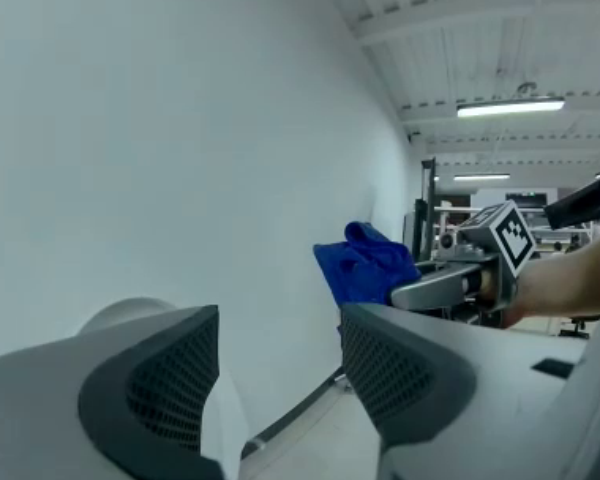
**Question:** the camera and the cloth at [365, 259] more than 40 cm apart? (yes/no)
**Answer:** No.

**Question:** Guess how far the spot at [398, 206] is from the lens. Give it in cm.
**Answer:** 266.6

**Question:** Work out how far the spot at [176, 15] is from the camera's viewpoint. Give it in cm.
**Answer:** 36.9

